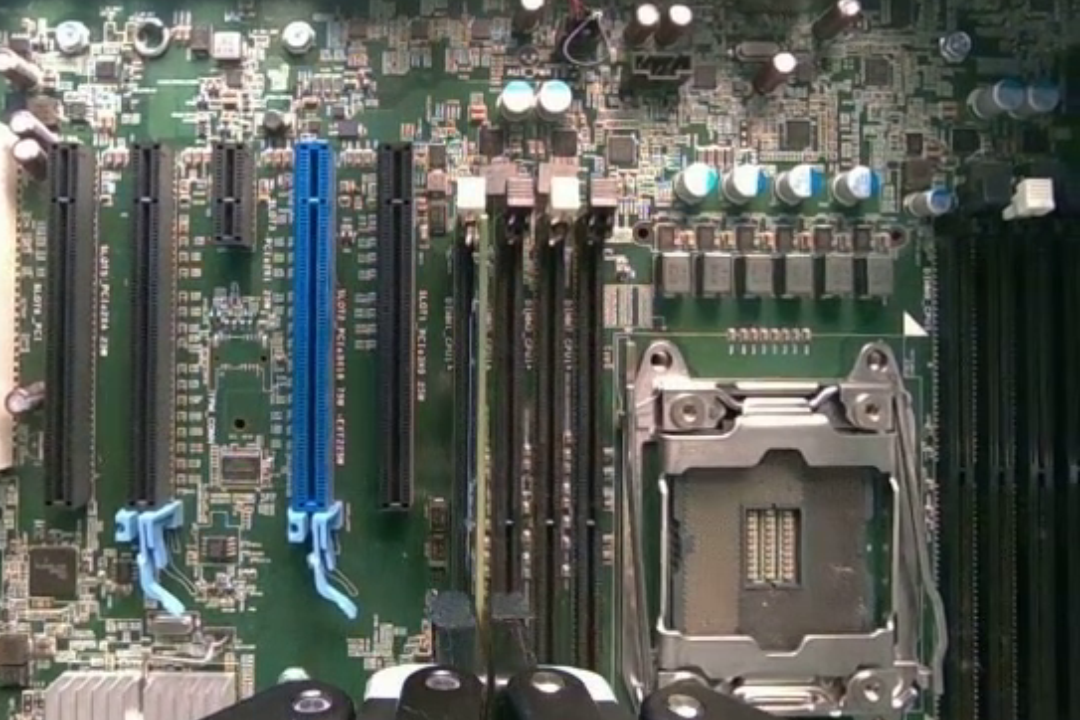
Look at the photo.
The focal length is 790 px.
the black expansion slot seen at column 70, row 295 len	8.9 centimetres.
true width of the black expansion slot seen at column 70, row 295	1.2 centimetres.
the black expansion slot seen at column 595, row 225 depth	19.2 centimetres.
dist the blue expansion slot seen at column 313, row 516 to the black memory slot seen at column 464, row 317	6.2 centimetres.
